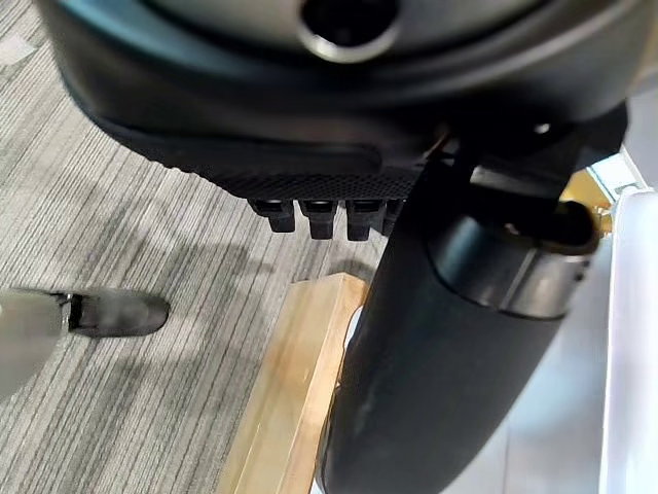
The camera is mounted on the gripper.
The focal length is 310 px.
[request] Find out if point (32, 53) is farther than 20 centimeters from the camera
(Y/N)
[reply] Y.
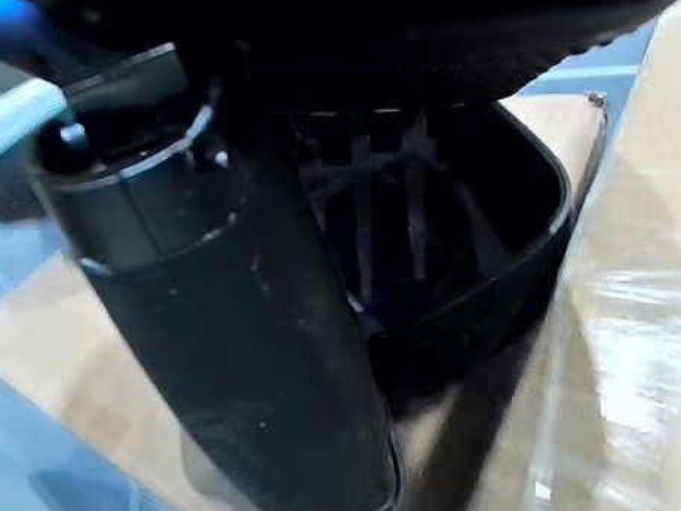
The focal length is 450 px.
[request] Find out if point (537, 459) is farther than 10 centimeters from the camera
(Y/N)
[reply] N.
